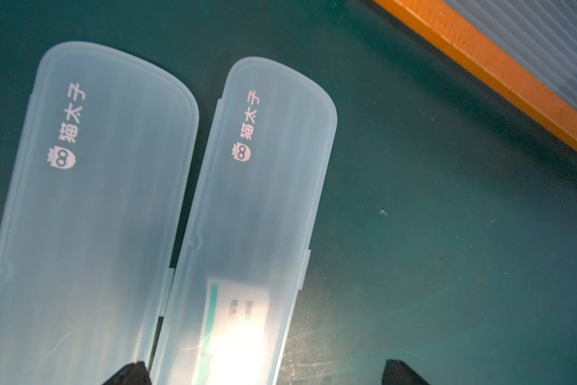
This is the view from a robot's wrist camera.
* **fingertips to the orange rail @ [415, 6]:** 21.5 centimeters
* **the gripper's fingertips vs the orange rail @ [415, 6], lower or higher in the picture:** lower
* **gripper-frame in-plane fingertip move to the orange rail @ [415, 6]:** 9.6 centimeters right and 13.2 centimeters up
